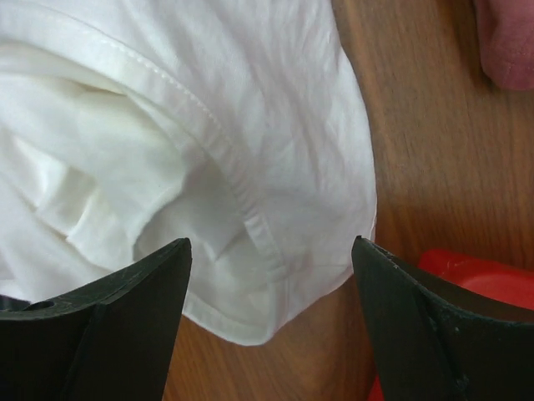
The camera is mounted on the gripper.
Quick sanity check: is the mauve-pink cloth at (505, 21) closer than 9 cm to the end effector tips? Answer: No
